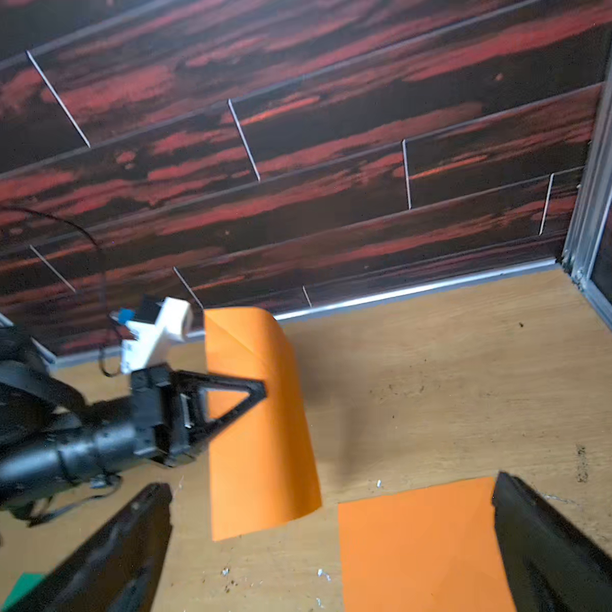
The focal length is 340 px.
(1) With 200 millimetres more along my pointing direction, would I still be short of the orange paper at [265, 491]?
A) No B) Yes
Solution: A)
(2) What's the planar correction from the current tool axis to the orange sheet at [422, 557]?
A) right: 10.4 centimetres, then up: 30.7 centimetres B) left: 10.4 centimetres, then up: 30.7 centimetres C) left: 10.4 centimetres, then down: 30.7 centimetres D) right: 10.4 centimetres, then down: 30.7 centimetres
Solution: D)
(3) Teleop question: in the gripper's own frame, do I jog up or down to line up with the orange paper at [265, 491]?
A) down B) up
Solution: A)
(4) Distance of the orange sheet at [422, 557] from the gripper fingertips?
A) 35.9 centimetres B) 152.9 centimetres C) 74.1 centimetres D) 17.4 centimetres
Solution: A)
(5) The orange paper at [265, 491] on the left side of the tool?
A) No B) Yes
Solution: B)
